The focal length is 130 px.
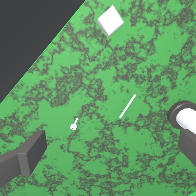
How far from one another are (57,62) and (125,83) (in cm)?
19.4

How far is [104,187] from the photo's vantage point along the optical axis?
0.493 m

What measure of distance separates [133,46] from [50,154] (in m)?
0.427

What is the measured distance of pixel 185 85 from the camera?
364mm

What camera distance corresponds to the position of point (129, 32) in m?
0.318

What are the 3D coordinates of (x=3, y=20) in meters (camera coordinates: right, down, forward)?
(-0.368, -0.303, 0.499)

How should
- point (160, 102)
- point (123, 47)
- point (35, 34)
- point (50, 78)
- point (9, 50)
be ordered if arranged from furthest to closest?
point (35, 34)
point (9, 50)
point (160, 102)
point (50, 78)
point (123, 47)

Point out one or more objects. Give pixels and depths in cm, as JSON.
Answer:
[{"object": "key", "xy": [74, 125], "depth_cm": 39.8}, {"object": "cube", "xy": [110, 21], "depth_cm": 27.3}]

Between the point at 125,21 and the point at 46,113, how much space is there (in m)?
0.329

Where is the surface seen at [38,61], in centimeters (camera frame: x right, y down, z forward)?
(-15.7, -9.5, 33.8)

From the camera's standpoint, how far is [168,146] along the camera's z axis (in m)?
0.434

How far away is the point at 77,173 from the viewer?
468 millimetres

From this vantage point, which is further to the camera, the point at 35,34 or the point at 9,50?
the point at 35,34

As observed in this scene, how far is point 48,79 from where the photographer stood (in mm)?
354

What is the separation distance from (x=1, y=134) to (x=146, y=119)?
46.1 cm

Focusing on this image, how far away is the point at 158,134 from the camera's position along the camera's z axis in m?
0.418

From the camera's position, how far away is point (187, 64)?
1.133 feet

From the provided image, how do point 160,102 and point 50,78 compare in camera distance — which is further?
point 160,102
